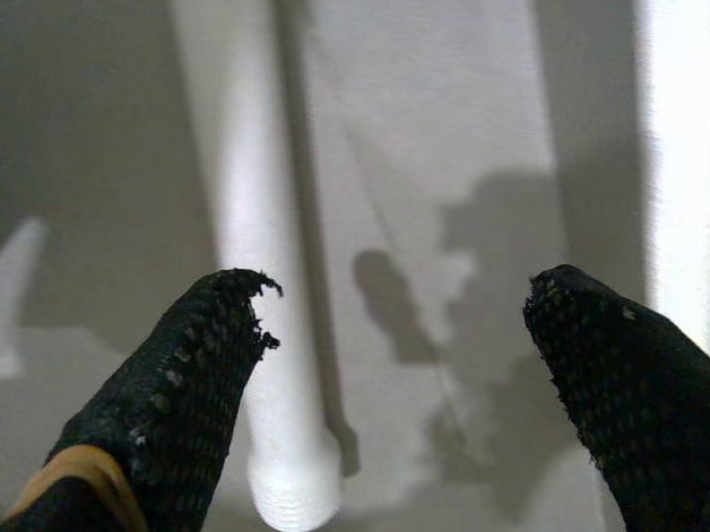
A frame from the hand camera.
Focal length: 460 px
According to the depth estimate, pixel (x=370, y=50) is 16.5 cm from the camera.
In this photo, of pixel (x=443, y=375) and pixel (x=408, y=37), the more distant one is pixel (x=443, y=375).
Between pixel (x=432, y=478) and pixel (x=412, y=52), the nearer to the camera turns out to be pixel (x=412, y=52).
